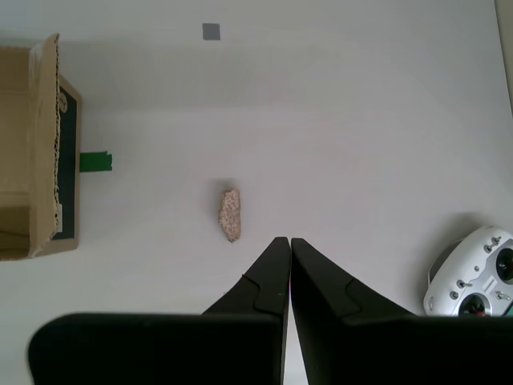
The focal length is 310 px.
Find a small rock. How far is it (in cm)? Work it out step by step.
Location: (230, 200)
Edges: (229, 191), (230, 241)
Apparent size = sqrt((230 - 229)^2 + (241 - 191)^2) = 50 px
Physical size: about 6.7 cm
Distance = focal length * physical size / apparent size = 310 * 6.7 / 50 = 41.5 cm
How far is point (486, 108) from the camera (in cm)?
50.8
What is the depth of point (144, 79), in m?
0.419
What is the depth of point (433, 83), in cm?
49.7
